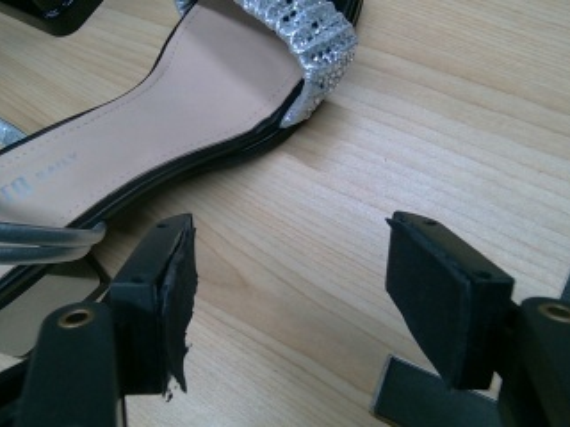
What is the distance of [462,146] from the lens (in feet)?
0.551

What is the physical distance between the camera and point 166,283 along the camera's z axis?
0.072 meters

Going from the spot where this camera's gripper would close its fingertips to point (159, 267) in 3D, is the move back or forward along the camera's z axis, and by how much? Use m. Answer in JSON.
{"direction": "back", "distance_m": 0.040}

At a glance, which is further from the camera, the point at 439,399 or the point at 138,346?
the point at 439,399

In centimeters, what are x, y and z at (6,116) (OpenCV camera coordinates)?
(-15.3, -5.3, 20.1)

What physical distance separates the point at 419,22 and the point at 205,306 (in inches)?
6.63

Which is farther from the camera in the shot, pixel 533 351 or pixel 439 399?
pixel 439 399

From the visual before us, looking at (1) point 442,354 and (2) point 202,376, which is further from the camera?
(2) point 202,376

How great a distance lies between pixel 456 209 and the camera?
0.159 meters

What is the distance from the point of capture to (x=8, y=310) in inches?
4.99

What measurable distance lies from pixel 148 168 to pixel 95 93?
9.1cm

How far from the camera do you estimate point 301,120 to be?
0.180 m

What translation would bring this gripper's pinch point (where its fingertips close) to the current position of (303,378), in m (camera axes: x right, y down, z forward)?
(0.005, 0.054, 0.030)

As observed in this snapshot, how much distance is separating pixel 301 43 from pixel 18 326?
14.8 cm

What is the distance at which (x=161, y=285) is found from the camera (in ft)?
0.232

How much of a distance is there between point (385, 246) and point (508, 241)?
4.6 centimetres

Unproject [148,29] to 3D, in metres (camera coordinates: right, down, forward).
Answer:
(-0.077, -0.103, 0.212)

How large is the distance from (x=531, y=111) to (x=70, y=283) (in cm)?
20.1

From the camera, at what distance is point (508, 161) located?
0.164 m

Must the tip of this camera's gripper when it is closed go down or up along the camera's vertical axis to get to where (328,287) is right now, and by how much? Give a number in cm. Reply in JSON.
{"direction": "down", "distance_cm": 2.3}

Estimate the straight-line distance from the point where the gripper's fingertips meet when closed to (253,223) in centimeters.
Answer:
5.5

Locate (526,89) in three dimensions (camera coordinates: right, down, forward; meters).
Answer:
(0.104, -0.054, 0.174)

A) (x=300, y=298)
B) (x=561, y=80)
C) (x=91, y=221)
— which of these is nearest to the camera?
(x=91, y=221)

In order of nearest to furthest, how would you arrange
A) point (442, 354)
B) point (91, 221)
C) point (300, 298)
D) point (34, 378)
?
point (34, 378)
point (442, 354)
point (91, 221)
point (300, 298)

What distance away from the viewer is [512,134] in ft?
0.550

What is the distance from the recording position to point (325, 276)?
0.155 m

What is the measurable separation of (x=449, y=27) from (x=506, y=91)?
0.141 feet
